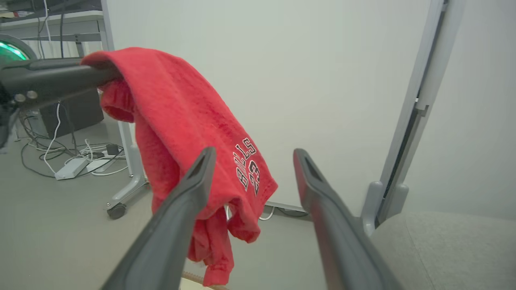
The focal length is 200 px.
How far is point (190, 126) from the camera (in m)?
0.141
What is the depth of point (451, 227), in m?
0.316
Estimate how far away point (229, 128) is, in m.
0.195
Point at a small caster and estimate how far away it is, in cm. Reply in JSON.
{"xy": [117, 210], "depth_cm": 77.1}
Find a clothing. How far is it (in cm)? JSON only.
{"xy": [163, 98], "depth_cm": 13.5}
